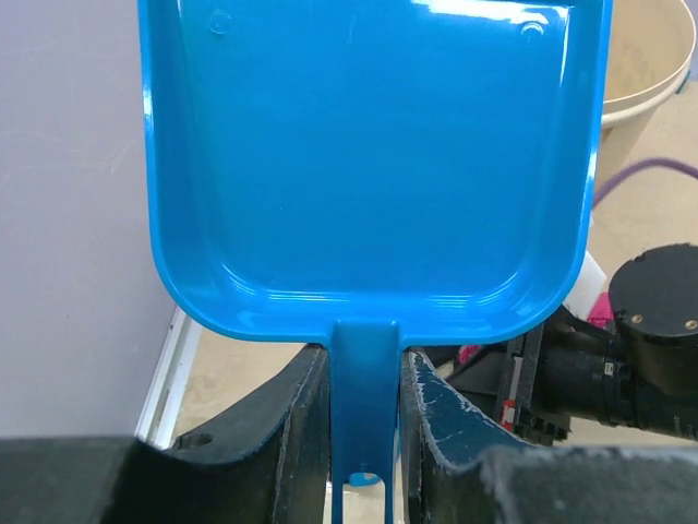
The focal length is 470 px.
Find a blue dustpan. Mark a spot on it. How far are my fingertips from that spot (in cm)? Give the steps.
Where the fingertips would meet: at (366, 343), depth ≈ 14.8 cm
Blue dustpan: at (373, 128), depth ≈ 13.7 cm
Ahead = object depth - fingertip depth = 13.7 - 14.8 = -1.1 cm
Right of the fingertips ≈ 0.2 cm
Down from the fingertips ≈ -6.5 cm
Distance = √(ahead² + right² + down²) = √((-1.1)² + 0.2² + (-6.5)²) = 6.6 cm
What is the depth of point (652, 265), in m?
0.23
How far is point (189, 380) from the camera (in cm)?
47.0
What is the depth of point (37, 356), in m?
0.36
